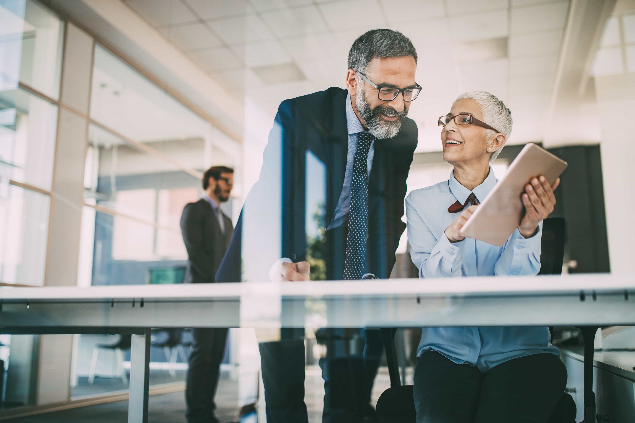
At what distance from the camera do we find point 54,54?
337 centimetres

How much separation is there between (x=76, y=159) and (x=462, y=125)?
116 inches

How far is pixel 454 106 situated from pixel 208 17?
2.38 m

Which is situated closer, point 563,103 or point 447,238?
point 447,238

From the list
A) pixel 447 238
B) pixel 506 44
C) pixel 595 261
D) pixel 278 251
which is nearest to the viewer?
pixel 447 238

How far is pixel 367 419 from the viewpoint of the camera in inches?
103

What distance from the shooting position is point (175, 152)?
4.79 m

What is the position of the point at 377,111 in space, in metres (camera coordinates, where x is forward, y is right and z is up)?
(1.95, 0.24, 0.41)

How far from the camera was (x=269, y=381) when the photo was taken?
1626 mm

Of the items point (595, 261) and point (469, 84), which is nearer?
point (469, 84)

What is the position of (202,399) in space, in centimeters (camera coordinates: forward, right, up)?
(270, -65, -106)

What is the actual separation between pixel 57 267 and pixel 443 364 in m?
3.00

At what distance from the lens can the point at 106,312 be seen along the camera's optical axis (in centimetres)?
115

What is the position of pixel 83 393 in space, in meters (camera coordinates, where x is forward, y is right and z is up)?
(3.32, -1.62, -1.26)

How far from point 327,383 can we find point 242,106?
266 cm

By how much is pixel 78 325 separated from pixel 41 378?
2368 mm

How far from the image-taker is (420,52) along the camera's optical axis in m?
2.48

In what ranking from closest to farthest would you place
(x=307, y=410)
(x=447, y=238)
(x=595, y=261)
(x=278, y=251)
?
1. (x=447, y=238)
2. (x=278, y=251)
3. (x=307, y=410)
4. (x=595, y=261)

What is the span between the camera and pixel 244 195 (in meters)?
3.62

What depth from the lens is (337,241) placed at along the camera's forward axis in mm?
2012

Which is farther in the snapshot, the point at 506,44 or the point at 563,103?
the point at 563,103

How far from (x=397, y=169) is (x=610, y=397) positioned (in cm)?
102

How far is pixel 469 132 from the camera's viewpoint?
167 cm
